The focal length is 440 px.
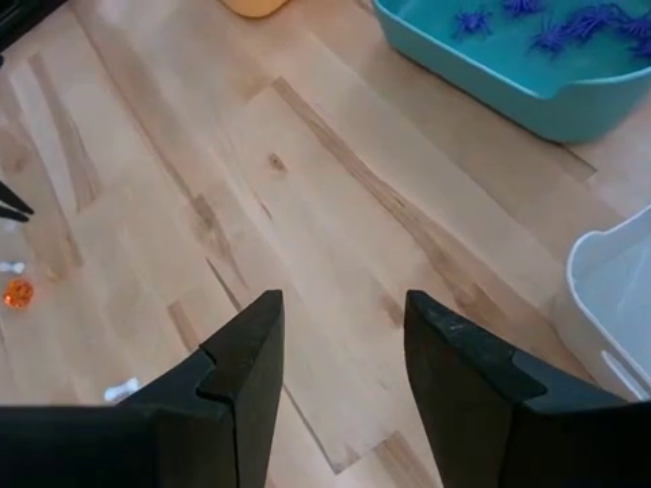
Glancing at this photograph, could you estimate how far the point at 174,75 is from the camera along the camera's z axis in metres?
0.395

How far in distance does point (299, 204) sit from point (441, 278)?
0.365 ft

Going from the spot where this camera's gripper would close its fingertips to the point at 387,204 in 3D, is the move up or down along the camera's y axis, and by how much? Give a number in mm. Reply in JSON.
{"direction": "up", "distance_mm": 45}

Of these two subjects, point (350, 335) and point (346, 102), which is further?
point (346, 102)

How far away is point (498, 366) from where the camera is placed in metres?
0.070

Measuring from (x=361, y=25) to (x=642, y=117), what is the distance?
0.694 feet

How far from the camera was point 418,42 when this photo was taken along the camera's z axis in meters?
0.291

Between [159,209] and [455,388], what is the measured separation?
1.023 ft

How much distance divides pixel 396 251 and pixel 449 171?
0.065 metres

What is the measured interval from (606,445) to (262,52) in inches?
15.28

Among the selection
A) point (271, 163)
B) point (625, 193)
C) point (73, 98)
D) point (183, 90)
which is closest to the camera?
point (625, 193)

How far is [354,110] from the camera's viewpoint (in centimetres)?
32.9

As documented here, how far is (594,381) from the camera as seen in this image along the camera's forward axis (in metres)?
0.230

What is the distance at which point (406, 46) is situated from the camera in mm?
311

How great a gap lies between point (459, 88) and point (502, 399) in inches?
11.39

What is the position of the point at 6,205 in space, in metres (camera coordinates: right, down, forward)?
(-0.250, -0.030, 0.332)

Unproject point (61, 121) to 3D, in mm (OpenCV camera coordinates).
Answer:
(-257, -119, 415)

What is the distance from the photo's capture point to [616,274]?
0.793ft

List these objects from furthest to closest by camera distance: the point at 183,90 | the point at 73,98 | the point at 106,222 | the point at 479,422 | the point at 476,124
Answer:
1. the point at 73,98
2. the point at 183,90
3. the point at 106,222
4. the point at 476,124
5. the point at 479,422

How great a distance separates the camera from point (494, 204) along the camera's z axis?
277mm

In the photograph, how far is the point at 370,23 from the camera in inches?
14.02

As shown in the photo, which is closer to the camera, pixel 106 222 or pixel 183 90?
pixel 106 222

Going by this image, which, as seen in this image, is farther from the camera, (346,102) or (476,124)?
(346,102)

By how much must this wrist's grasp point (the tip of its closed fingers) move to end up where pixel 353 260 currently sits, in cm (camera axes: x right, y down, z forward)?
(1.1, -0.7, 17.8)

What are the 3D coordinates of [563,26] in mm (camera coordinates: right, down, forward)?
(162, -149, 302)

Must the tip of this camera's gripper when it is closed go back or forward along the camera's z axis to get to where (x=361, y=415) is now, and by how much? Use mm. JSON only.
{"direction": "forward", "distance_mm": 143}

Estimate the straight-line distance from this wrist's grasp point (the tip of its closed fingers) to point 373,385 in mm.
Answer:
162
